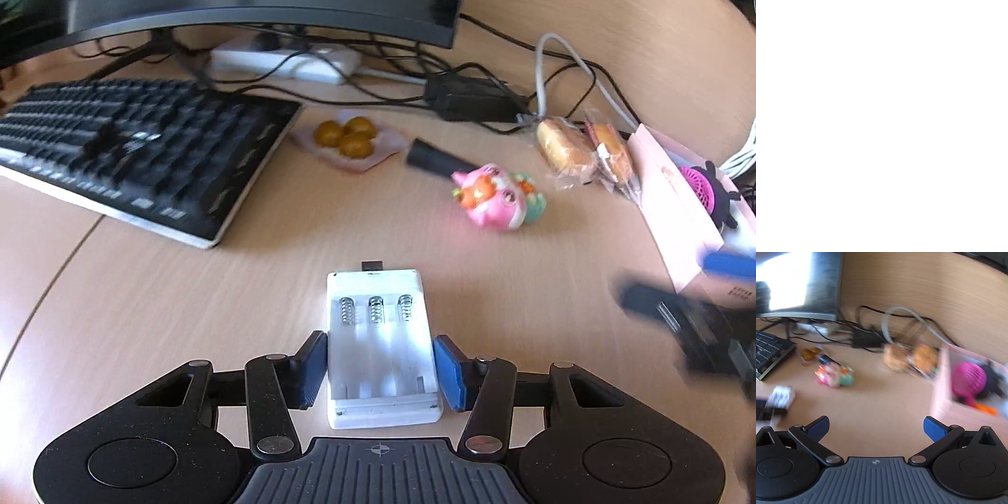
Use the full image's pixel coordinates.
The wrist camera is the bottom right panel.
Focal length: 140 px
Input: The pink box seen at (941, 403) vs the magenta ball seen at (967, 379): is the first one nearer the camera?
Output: Yes.
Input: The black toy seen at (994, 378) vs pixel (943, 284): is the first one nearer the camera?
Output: Yes.
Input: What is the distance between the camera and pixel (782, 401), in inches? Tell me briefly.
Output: Pixel (782, 401) lies at roughly 7.7 in from the camera.
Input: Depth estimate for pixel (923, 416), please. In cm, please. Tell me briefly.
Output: Pixel (923, 416) sits 22.6 cm from the camera.
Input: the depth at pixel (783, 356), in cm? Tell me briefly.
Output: Seen from the camera, pixel (783, 356) lies at a depth of 28.5 cm.
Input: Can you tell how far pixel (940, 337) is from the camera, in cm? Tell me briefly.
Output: Pixel (940, 337) is at a depth of 34.3 cm.
